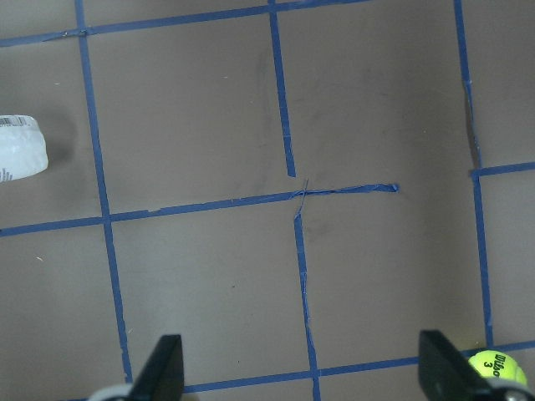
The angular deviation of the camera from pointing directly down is 3°.
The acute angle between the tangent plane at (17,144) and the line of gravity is 44°.
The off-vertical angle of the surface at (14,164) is 46°.
